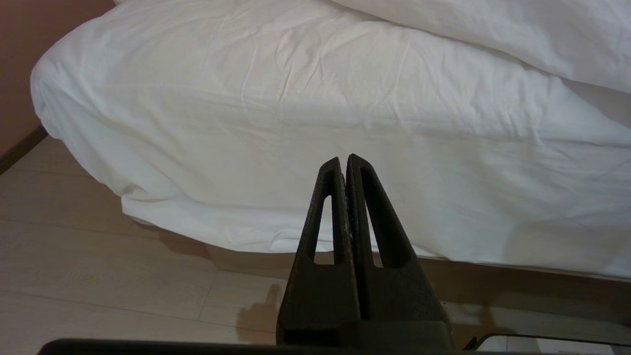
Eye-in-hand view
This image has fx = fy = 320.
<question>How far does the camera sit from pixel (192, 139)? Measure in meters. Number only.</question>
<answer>0.447</answer>
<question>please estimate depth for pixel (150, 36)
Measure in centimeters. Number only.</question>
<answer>46.3</answer>
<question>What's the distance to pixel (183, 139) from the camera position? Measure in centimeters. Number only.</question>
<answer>44.9</answer>
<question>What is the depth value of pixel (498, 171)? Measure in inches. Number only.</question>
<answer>15.6</answer>
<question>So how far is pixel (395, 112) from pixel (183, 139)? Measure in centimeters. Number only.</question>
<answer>28.8</answer>
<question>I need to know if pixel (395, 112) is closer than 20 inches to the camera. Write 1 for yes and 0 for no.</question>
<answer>1</answer>
